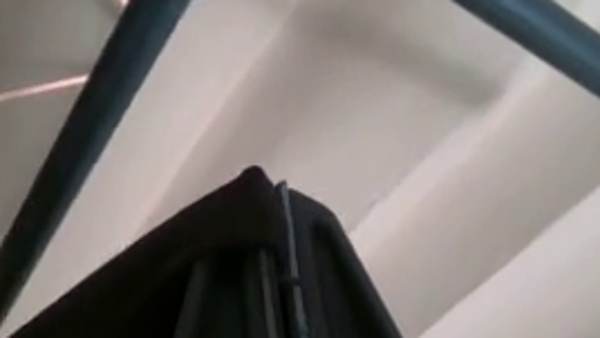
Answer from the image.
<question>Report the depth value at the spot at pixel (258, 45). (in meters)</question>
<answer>Depth: 0.591 meters.</answer>
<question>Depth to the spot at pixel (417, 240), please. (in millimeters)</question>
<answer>Roughly 673 millimeters from the viewpoint.</answer>
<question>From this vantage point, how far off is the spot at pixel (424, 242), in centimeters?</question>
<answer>Around 67.4 centimeters.</answer>
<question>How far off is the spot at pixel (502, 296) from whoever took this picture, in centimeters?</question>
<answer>Somewhere near 69.3 centimeters.</answer>
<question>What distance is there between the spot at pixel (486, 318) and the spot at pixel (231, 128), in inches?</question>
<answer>The distance is about 12.3 inches.</answer>
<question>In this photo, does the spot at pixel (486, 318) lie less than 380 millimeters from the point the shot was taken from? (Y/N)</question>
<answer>N</answer>
